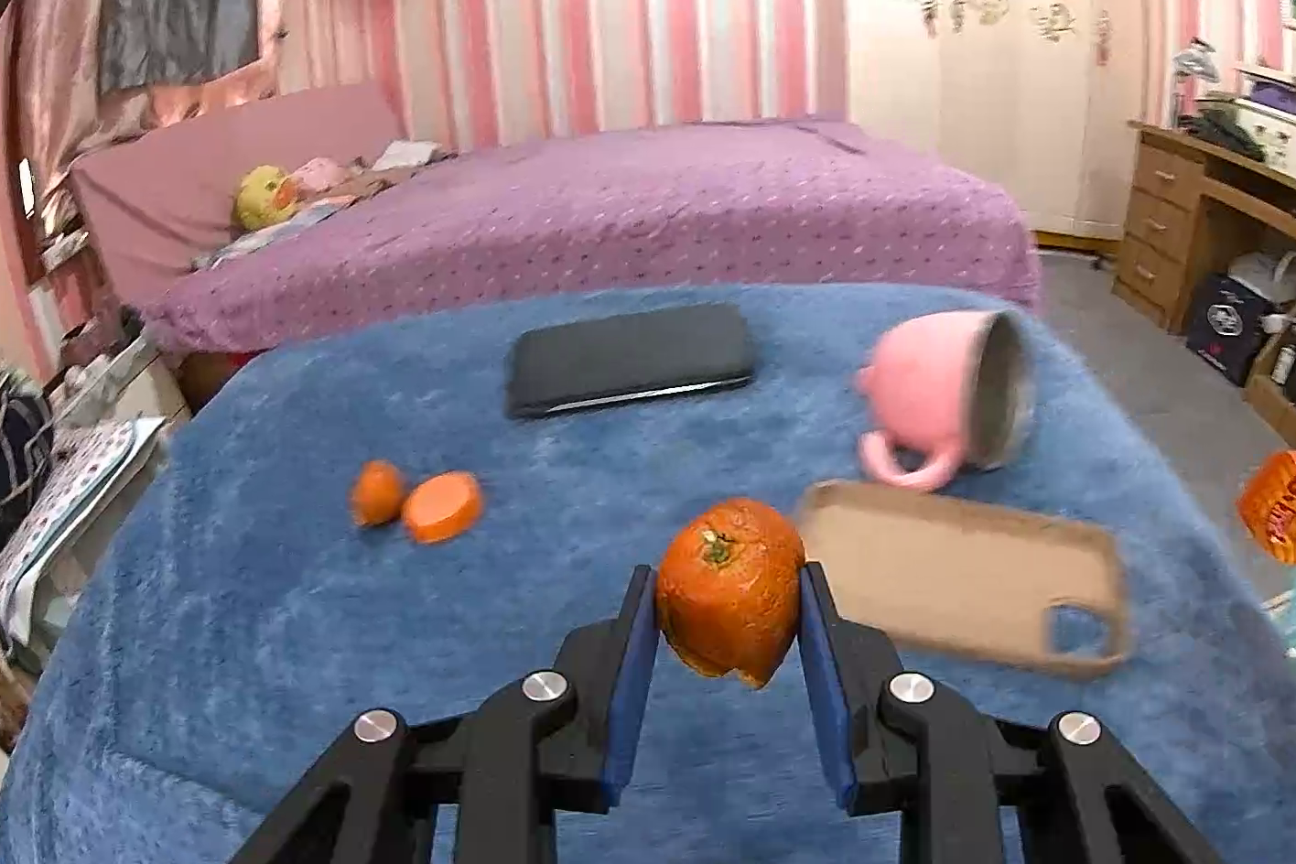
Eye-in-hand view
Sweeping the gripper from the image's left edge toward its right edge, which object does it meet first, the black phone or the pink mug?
the black phone
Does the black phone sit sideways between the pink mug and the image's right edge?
no
